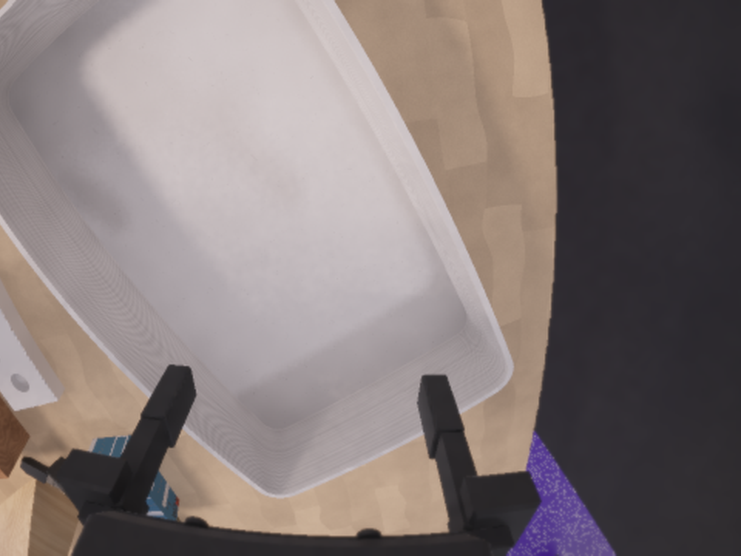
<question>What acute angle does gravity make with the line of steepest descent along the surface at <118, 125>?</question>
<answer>90 deg</answer>
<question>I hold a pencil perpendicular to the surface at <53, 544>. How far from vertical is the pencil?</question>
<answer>90 deg</answer>
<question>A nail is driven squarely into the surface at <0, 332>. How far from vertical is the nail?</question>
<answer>0 deg</answer>
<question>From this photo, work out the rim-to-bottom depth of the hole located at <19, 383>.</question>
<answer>0.6cm</answer>
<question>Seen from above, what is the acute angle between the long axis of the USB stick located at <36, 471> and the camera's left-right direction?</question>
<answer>38 deg</answer>
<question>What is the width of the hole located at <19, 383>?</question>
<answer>1.4cm</answer>
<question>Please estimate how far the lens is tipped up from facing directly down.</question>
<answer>27 deg</answer>
